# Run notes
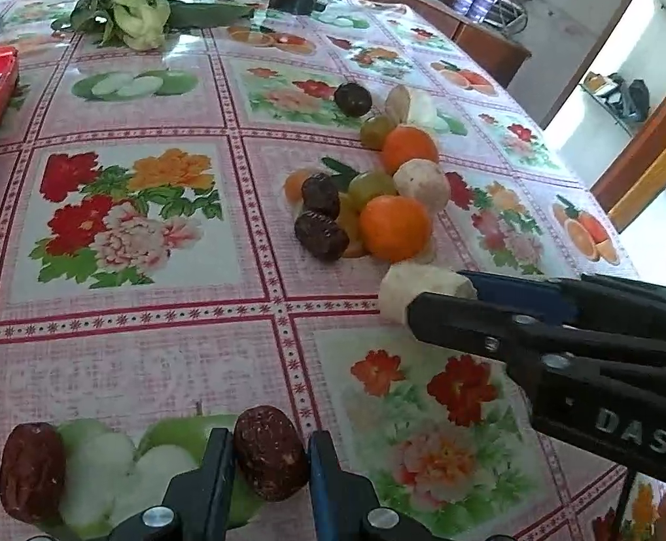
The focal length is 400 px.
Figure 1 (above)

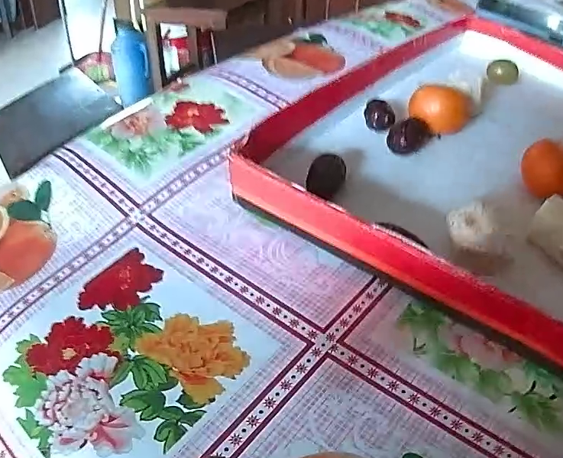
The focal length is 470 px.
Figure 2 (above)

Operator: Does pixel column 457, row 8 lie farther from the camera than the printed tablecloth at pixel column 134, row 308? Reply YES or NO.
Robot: YES
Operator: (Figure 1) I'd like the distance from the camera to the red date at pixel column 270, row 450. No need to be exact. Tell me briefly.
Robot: Looks like 11 cm.
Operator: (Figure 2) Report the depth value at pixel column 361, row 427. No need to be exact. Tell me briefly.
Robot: Looks like 15 cm.
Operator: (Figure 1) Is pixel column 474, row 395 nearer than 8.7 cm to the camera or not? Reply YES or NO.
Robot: NO
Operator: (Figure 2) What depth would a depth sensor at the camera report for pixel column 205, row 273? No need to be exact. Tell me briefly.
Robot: Around 21 cm.
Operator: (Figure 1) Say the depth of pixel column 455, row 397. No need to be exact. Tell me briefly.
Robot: Pixel column 455, row 397 sits about 17 cm away.
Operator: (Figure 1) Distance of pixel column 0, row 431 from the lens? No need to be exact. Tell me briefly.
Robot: Close to 9 cm.
